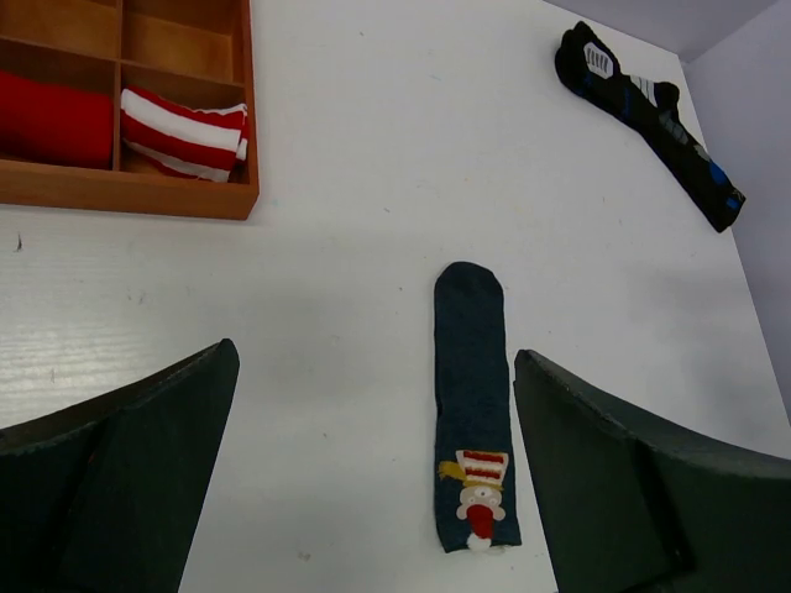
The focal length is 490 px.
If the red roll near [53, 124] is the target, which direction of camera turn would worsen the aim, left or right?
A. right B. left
A.
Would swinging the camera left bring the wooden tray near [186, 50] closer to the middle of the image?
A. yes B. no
A.
